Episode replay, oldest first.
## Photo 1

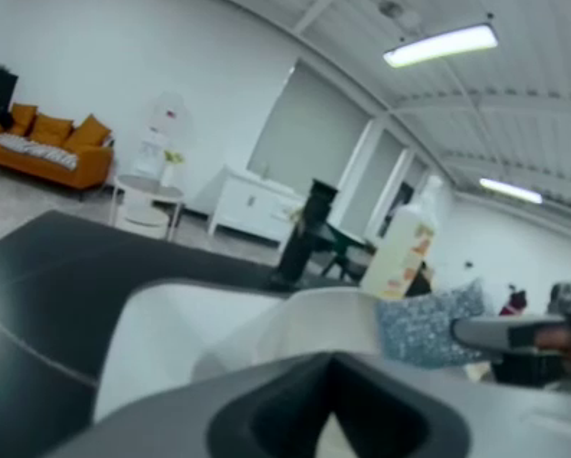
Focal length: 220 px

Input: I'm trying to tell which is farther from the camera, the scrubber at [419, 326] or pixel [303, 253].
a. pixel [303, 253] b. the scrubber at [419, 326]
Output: a. pixel [303, 253]
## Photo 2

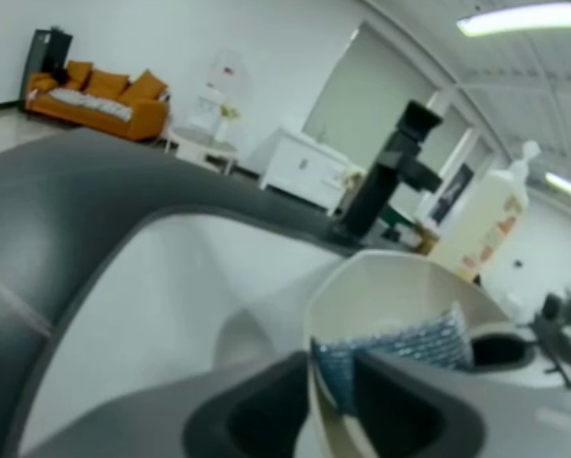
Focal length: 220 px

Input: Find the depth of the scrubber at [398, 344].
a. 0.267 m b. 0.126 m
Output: b. 0.126 m
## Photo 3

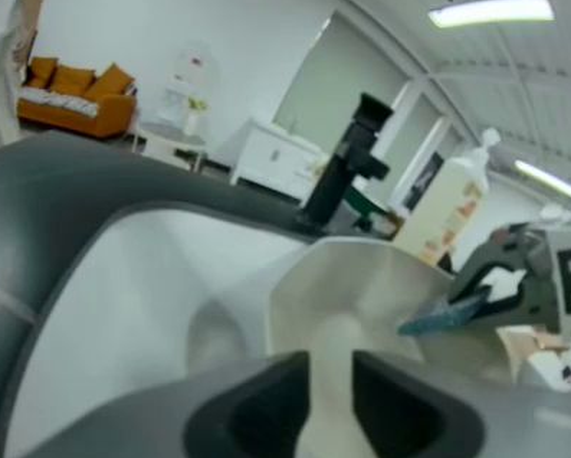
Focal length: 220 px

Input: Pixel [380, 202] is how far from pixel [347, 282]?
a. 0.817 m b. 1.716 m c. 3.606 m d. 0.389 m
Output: c. 3.606 m
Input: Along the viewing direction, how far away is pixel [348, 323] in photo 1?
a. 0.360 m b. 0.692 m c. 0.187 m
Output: a. 0.360 m
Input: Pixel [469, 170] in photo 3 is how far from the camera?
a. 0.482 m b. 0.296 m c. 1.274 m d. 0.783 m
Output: b. 0.296 m
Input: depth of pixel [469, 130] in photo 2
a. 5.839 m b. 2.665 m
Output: b. 2.665 m
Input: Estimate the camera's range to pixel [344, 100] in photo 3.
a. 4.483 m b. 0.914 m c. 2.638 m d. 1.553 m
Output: c. 2.638 m
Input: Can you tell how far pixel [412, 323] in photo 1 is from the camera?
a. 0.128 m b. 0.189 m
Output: b. 0.189 m
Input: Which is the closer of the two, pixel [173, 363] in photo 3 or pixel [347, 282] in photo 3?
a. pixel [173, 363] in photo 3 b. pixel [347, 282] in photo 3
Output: a. pixel [173, 363] in photo 3
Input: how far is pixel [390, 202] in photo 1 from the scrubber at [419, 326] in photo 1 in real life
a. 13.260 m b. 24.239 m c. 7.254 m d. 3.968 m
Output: d. 3.968 m
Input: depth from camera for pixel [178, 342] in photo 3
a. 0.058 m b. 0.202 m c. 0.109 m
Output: b. 0.202 m
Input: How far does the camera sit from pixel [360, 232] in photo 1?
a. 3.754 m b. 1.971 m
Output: a. 3.754 m
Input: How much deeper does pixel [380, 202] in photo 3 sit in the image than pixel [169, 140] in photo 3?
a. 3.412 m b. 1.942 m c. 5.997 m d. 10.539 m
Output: b. 1.942 m
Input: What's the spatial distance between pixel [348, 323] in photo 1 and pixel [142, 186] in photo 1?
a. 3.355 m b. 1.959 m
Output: b. 1.959 m
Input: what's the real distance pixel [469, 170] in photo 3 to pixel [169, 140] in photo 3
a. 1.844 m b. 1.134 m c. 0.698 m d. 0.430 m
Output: a. 1.844 m
